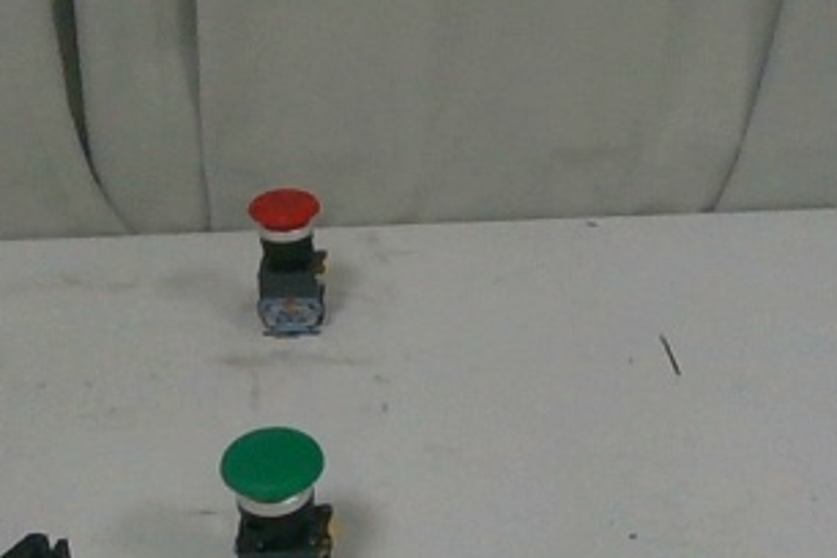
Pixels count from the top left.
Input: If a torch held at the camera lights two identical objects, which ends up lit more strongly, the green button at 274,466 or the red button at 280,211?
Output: the green button
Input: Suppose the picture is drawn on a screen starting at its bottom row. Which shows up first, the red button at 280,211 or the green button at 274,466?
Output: the green button
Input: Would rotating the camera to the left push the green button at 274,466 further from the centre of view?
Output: no
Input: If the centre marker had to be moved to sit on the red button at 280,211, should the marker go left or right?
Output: left
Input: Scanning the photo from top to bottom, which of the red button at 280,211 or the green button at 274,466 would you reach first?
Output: the red button
